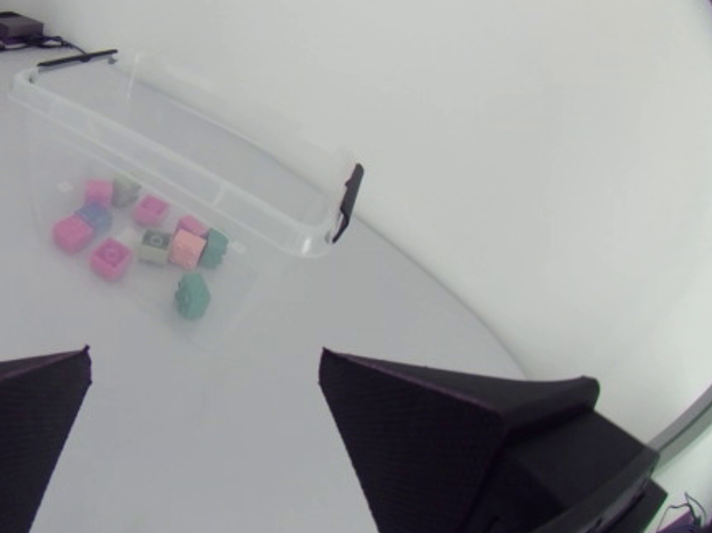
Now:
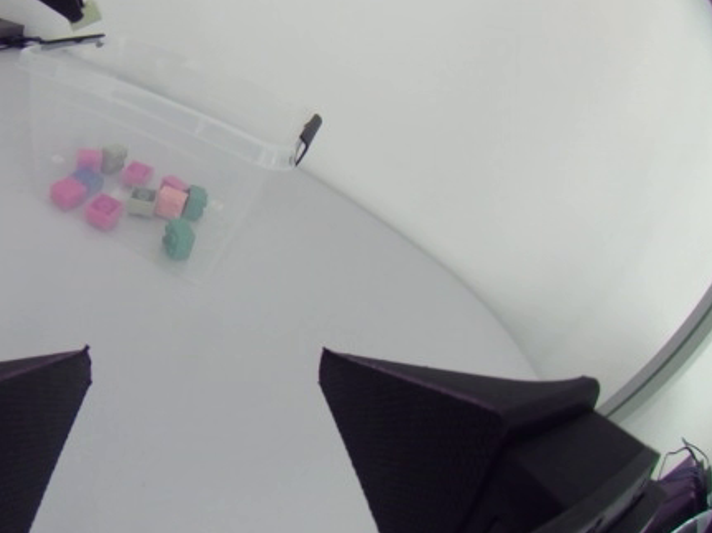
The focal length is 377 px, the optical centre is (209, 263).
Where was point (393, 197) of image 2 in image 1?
[428, 235]
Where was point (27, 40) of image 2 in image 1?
[46, 39]
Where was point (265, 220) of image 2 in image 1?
[290, 263]
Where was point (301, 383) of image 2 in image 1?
[312, 461]
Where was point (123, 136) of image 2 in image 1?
[129, 189]
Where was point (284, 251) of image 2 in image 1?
[309, 302]
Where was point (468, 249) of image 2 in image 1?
[499, 295]
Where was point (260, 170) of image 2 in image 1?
[289, 253]
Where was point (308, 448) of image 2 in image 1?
[311, 531]
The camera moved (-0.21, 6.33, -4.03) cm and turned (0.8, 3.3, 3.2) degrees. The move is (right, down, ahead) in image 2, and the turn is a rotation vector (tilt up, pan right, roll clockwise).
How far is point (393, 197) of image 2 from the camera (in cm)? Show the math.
In image 1: (428, 235)
Lens distortion: too large to triangulate
Depth ≈ 63.3 cm
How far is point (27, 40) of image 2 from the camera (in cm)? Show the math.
In image 1: (46, 39)
Lens distortion: too large to triangulate
Depth ≈ 84.7 cm
